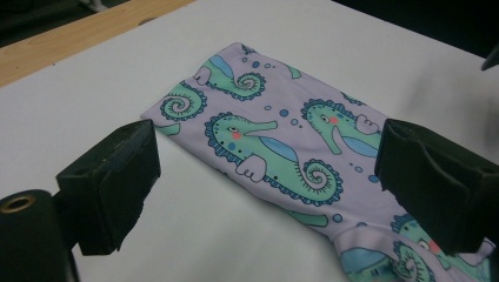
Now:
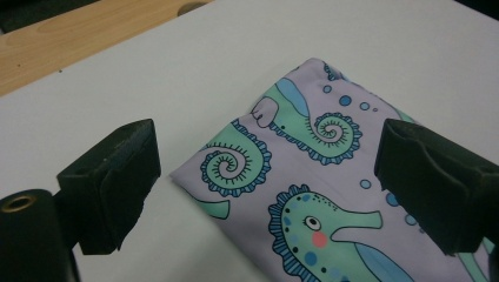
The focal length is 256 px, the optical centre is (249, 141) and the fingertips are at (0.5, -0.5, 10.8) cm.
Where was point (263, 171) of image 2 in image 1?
[201, 107]
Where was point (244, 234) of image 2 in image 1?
[189, 140]
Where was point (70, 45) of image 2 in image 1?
[56, 51]
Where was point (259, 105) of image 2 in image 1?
[198, 71]
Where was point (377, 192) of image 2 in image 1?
[275, 110]
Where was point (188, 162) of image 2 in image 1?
[152, 107]
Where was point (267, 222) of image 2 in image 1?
[204, 130]
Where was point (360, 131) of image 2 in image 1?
[265, 80]
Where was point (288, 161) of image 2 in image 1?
[218, 101]
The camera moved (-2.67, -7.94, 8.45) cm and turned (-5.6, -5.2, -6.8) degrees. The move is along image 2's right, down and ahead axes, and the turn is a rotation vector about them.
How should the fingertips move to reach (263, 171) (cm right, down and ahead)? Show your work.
Same point in image 1: (201, 107)
Lens distortion: small
With the camera's turn undone = (201, 107) rotated by (5.6, 5.2, 6.8) degrees = (230, 78)
Shift in y = 78 - 171 = -93 px
Pixels from centre = 78 - 141 = -63 px
Depth = (focal length * move down - pixels from centre * move ahead) / shift = (256 * (-7.94) - (-63) * 8.45) / (-93) = (-2032.64 - (-532.35)) / (-93) = -1500.29 / (-93) = 16.1 cm
Right of the camera = (x - centre x) * depth / focal length = (263 - 249) * 16.1 / 256 = 0.9 cm
Down from the camera = (y - centre y) * depth / focal length = (171 - 141) * 16.1 / 256 = 1.9 cm
Offset = (right, down, depth) - fingertips = (0.9, 1.9, 16.1) - (0.5, -0.5, 10.8) = (0.4, 2.4, 5.3) cm
If I closed now, would that point be between the fingertips? no
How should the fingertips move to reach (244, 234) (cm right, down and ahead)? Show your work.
Same point in image 1: (189, 140)
Lens distortion: small
With the camera's turn undone = (189, 140) rotated by (5.6, 5.2, 6.8) degrees = (215, 109)
Shift in y = 109 - 234 = -125 px
Pixels from centre = 109 - 141 = -32 px
Depth = (focal length * move down - pixels from centre * move ahead) / shift = (256 * (-7.94) - (-32) * 8.45) / (-125) = (-2032.64 - (-270.4)) / (-125) = -1762.24 / (-125) = 14.1 cm
Right of the camera = (x - centre x) * depth / focal length = (244 - 249) * 14.1 / 256 = -0.3 cm
Down from the camera = (y - centre y) * depth / focal length = (234 - 141) * 14.1 / 256 = 5.1 cm
Offset = (right, down, depth) - fingertips = (-0.3, 5.1, 14.1) - (0.5, -0.5, 10.8) = (-0.8, 5.6, 3.3) cm
If I closed now, would that point be between the fingertips? no
